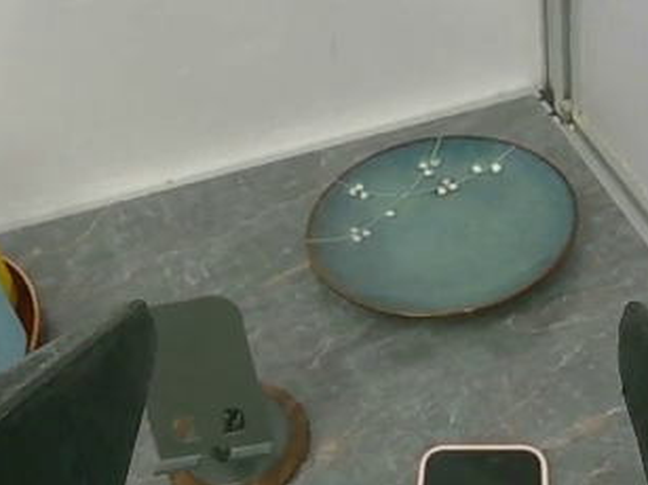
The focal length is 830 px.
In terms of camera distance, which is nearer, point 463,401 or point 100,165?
point 463,401

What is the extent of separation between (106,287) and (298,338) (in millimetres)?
186

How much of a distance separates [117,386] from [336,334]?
0.47 meters

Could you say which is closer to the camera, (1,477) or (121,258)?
(1,477)

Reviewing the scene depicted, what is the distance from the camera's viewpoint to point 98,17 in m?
0.71

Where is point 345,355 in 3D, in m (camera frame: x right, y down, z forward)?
(0.016, 0.079, 0.589)

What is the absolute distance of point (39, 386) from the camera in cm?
10.7

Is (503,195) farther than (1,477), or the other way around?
(503,195)

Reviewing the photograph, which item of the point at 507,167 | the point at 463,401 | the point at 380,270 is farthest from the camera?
the point at 507,167

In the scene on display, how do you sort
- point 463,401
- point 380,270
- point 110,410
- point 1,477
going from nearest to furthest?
point 1,477 → point 110,410 → point 463,401 → point 380,270

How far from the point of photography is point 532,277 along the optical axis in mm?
577

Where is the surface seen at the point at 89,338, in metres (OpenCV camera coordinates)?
(-0.034, 0.014, 0.126)

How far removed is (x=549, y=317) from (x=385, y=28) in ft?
1.08

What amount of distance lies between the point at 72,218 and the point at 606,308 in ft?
1.59

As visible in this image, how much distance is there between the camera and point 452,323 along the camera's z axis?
0.59 meters

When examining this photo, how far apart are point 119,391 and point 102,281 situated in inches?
23.16

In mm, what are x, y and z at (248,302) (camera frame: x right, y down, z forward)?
(-58, 46, 651)

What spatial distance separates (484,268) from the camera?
610 mm

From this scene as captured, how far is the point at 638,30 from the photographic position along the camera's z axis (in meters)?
0.62

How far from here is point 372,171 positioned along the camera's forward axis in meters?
0.71

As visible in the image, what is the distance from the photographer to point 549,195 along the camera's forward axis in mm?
642

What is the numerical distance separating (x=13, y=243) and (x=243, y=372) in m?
0.38

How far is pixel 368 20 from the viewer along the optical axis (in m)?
0.75
